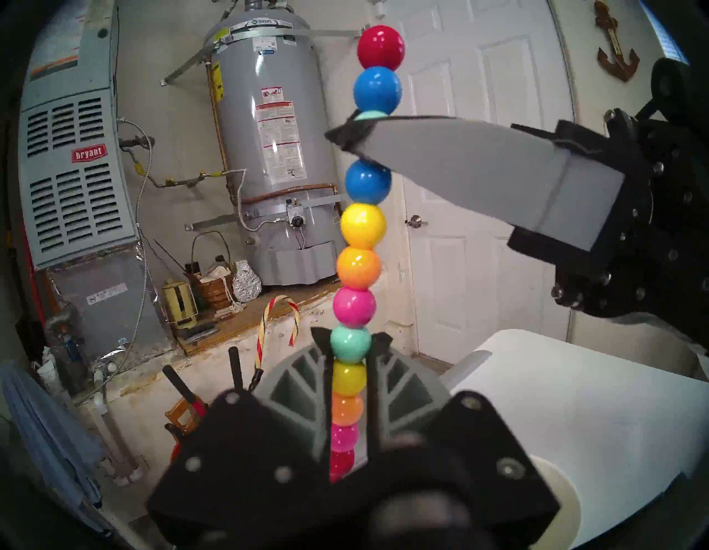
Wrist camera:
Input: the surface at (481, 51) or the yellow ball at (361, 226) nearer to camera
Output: the yellow ball at (361, 226)
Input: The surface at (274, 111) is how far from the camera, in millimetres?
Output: 1217 mm
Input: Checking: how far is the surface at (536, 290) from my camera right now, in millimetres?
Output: 1093 mm
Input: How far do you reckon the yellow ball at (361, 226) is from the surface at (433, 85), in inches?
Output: 54.6 in
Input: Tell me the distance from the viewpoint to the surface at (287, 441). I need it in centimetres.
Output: 6.7 cm
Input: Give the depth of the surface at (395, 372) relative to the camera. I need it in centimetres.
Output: 9.2 cm
